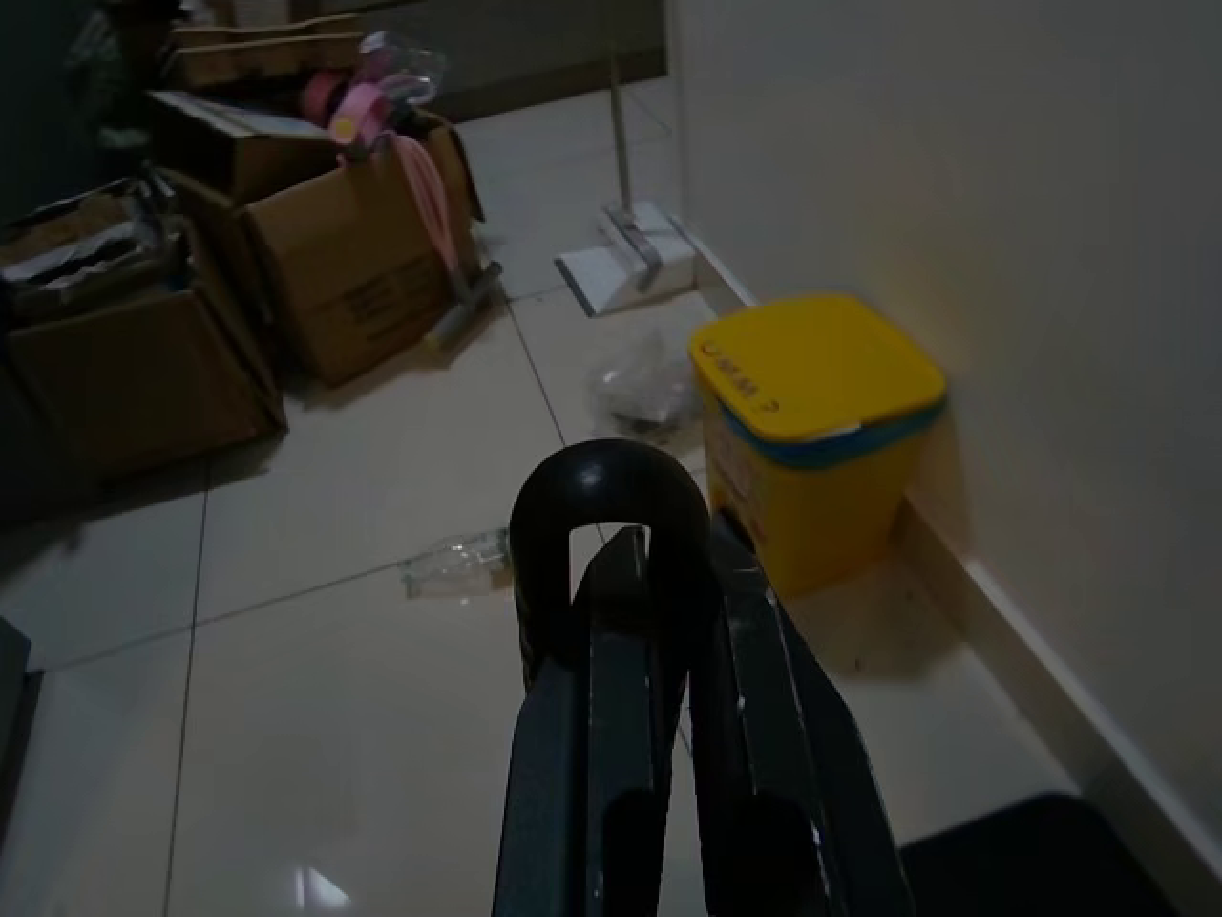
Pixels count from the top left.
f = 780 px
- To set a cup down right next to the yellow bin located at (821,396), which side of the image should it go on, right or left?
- Right.
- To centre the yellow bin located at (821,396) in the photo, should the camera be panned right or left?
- Right.
